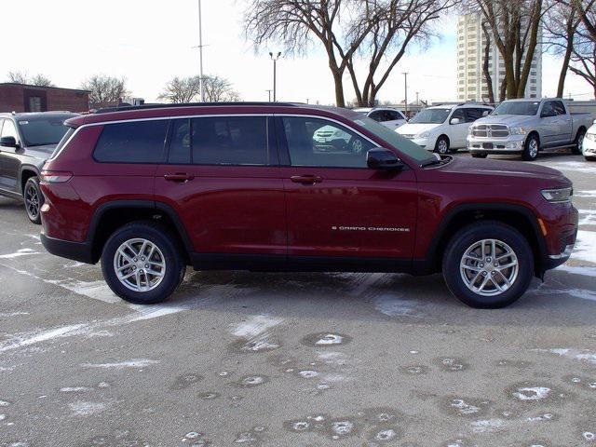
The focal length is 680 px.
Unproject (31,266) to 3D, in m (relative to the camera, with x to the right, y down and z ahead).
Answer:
(-3.19, 0.52, 8.16)

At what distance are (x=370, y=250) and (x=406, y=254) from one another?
32cm

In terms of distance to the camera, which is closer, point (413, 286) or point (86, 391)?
point (86, 391)

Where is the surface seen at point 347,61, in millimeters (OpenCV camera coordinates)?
(2973, -9640, 40781)

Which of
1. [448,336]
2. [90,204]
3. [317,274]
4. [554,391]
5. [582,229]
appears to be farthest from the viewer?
[582,229]

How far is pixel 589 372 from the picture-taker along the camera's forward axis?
179 inches

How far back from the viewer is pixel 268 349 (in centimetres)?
516

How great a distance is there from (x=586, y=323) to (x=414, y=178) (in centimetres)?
184

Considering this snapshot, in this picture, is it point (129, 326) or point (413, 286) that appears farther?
point (413, 286)

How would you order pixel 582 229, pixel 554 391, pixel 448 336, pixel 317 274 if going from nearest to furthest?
1. pixel 554 391
2. pixel 448 336
3. pixel 317 274
4. pixel 582 229

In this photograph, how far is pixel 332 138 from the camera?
6152 mm

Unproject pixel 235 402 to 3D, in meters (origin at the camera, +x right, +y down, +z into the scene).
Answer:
(-0.39, 1.10, 4.21)

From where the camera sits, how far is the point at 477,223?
236 inches

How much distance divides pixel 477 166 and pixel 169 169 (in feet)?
9.26

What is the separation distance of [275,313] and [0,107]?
57.5m

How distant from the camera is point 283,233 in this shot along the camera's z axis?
241 inches

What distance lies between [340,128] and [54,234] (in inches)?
115

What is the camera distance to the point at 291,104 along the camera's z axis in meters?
6.44

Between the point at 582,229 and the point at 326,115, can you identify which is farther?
the point at 582,229

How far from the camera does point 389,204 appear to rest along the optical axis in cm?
593

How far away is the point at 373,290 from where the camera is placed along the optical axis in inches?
267

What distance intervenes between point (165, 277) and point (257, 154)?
4.69ft

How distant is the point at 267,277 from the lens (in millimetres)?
7406
